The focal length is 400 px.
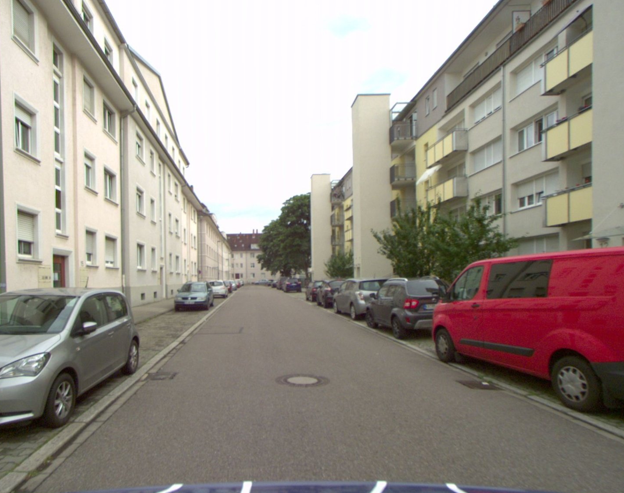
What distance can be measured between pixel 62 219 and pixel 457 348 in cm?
1309

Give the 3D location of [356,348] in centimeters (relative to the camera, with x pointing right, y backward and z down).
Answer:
(99, -995, 253)

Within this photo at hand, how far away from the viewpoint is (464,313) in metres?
7.29

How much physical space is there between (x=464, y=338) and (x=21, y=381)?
666 cm

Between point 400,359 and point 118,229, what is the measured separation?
15.1 m

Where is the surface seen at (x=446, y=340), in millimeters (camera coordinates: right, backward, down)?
(2454, -7916, 1809)

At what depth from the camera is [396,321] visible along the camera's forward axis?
36.2 feet

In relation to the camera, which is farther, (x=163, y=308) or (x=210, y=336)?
(x=163, y=308)

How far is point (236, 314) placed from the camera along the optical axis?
17857 millimetres

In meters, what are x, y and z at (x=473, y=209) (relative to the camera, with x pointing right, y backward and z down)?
(7.54, -21.21, -1.70)

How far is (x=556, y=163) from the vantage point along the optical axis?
1886 centimetres

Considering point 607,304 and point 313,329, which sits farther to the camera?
point 313,329

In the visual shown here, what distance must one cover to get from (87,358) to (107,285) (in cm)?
1367

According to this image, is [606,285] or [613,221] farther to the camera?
[613,221]

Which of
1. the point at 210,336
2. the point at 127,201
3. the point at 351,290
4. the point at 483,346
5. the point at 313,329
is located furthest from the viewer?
the point at 127,201

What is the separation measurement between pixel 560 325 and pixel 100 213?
53.8 ft

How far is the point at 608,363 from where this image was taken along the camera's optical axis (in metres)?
4.71

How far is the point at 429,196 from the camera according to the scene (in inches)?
1149

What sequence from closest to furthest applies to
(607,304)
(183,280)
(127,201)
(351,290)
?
(607,304), (351,290), (127,201), (183,280)

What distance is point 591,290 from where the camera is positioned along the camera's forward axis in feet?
16.6

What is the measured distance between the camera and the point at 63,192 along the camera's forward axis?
13106 millimetres

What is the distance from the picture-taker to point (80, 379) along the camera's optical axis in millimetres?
4208

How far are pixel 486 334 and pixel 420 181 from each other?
23721mm
